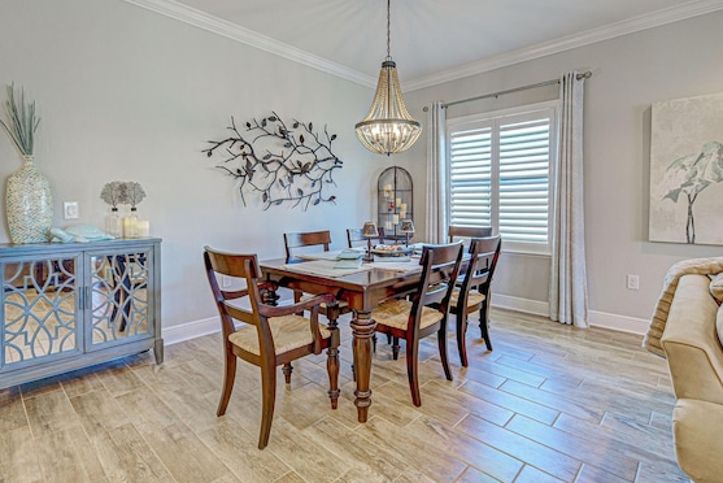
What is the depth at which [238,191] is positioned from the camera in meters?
3.56

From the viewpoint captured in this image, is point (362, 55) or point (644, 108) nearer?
point (644, 108)

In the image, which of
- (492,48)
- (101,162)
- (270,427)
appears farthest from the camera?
(492,48)

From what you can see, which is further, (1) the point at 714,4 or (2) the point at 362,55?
(2) the point at 362,55

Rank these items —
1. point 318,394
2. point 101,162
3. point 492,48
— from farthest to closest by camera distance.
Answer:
point 492,48, point 101,162, point 318,394

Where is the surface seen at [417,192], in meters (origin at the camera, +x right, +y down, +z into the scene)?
(0.70, -0.61, 4.89)

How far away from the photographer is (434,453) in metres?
1.77

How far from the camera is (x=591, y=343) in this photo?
315 cm

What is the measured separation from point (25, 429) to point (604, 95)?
4.71 meters

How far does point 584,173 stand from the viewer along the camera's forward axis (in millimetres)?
3588

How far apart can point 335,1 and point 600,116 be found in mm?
2502

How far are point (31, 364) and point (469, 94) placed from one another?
4388mm

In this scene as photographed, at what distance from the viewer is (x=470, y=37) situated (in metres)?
3.57

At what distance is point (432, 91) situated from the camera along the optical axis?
15.3 feet

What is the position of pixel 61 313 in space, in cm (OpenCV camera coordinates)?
(-179, 43, 235)

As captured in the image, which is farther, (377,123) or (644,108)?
(644,108)

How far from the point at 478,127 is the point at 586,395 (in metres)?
2.91

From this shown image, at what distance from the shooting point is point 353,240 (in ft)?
11.9

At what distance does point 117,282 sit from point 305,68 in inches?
107

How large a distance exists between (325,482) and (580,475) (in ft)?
3.52

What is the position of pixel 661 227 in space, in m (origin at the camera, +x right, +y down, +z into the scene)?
(2.48, -0.11, 3.19)

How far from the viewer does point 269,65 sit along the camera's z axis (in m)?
3.73

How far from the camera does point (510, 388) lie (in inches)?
93.9
